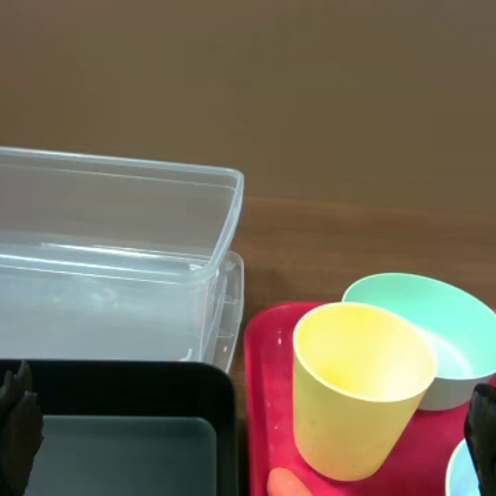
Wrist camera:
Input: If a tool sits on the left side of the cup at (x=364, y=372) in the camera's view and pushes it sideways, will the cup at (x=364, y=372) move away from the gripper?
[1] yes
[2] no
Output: 1
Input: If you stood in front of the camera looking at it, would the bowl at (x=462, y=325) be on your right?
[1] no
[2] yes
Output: 1
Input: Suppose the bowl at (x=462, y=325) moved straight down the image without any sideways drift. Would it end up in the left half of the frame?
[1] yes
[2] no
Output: 2
